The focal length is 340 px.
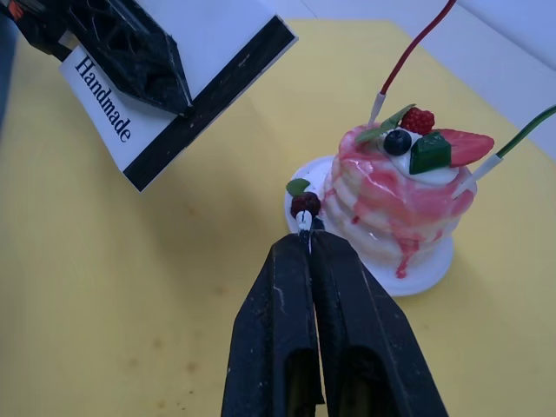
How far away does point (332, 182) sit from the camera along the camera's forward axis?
0.717 ft

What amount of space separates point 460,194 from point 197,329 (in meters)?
0.159

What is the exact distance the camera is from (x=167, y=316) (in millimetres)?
187

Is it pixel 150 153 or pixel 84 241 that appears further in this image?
pixel 84 241

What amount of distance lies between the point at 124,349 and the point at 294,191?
0.464ft

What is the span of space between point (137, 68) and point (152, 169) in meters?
0.036

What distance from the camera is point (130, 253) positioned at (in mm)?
204

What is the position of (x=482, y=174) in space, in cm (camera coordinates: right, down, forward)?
(10.2, -1.6, 17.0)

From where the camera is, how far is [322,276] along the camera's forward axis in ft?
0.250

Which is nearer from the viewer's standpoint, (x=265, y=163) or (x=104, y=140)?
(x=104, y=140)

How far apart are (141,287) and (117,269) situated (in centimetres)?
1.8

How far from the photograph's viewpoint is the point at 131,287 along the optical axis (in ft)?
0.631

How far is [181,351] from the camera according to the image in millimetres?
178

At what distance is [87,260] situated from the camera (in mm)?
197

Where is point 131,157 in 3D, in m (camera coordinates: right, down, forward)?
(-0.056, -0.018, 0.129)

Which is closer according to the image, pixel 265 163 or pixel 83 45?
pixel 83 45

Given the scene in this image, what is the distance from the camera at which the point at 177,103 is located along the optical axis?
11.7cm
